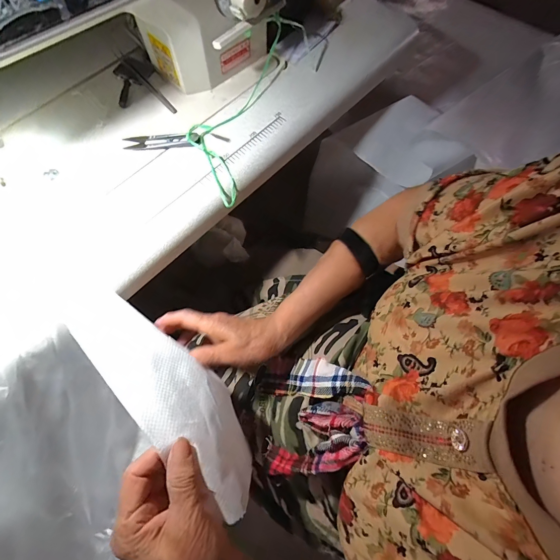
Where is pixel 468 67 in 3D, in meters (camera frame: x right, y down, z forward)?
(0.397, -0.447, 0.659)

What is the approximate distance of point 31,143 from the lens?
0.401 m

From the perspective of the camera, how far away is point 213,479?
0.246 meters

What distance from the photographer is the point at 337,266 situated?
0.364 m

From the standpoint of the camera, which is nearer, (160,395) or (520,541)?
(520,541)

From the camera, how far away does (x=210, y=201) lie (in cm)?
39.4

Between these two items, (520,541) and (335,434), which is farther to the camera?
(335,434)

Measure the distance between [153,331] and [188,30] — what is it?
34.5cm

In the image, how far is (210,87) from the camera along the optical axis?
1.429 ft

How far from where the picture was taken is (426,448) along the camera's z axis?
0.215m

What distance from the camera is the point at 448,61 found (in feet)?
2.128

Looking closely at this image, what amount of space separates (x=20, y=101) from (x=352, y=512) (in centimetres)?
59.3

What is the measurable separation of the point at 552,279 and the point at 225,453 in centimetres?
27.3

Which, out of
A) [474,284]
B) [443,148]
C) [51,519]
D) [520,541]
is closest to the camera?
[520,541]

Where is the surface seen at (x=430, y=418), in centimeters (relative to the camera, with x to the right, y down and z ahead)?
(10.8, 9.9, 22.4)

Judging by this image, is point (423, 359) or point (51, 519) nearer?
point (423, 359)

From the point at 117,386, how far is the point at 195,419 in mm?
70

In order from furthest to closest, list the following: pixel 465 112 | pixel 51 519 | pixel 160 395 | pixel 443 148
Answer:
pixel 465 112 > pixel 443 148 > pixel 51 519 > pixel 160 395

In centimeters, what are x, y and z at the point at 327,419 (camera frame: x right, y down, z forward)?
(4.5, 13.3, 29.6)

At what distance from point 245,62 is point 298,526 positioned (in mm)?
617

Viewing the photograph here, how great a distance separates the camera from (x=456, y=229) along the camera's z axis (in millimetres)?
260

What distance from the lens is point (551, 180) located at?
204 millimetres

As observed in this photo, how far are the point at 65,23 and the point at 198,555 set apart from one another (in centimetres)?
43.8
